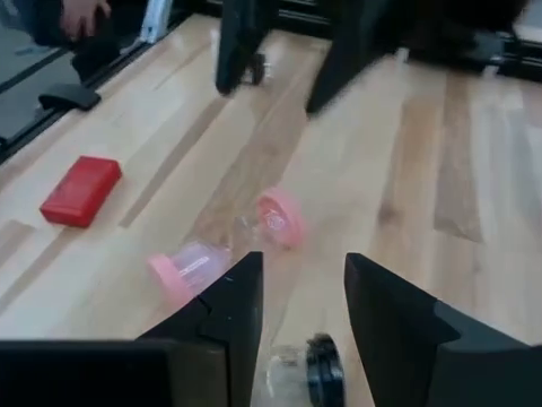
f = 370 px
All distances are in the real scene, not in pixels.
I'd like to know the distance between the spot at [419, 68] and the spot at [119, 278].

Approximately 42 centimeters.

Find the depth of the spot at [337, 297].

It's roughly 25 centimeters from the lens.

Is the spot at [419, 68] less than 70 centimeters out from the lens? Return a boolean.

True

